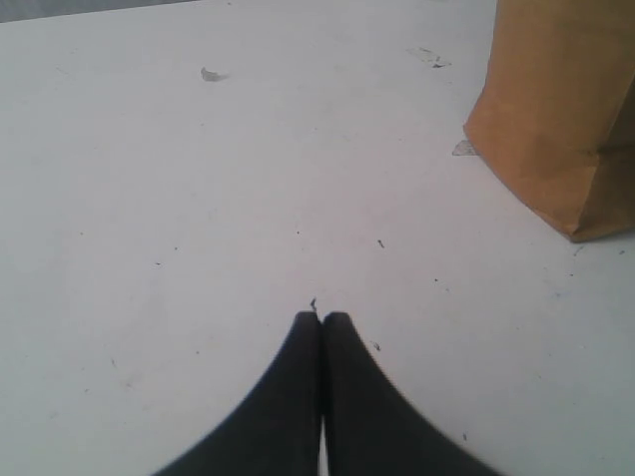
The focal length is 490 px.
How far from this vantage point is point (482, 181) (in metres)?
0.367

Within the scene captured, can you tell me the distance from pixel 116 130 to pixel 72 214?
4.17 inches

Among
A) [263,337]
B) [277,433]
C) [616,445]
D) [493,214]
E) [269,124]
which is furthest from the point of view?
[269,124]

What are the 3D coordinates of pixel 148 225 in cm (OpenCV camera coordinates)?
(-11.9, -0.9, 34.6)

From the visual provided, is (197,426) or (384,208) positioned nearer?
(197,426)

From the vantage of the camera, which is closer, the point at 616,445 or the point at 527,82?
the point at 616,445

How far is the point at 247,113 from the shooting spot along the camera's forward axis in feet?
1.450

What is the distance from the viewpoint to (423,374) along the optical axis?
0.260 metres

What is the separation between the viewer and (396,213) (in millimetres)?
346

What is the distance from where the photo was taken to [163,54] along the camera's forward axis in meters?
0.528

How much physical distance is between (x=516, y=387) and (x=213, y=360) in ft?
0.517

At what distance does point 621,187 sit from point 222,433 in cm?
29.7

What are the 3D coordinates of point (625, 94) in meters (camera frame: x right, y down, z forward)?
(0.154, -0.072, 0.246)

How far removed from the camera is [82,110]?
454mm

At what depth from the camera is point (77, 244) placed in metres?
0.335

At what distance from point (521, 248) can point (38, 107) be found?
0.439m

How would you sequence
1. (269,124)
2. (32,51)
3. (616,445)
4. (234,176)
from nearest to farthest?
(616,445)
(234,176)
(269,124)
(32,51)

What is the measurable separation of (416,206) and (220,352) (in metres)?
0.169

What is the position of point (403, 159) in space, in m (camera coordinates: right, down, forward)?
(0.069, -0.063, 0.388)

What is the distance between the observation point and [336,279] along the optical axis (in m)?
0.305

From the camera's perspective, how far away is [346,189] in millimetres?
365

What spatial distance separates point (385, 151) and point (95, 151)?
24.1cm

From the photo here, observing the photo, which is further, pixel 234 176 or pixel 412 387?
pixel 234 176
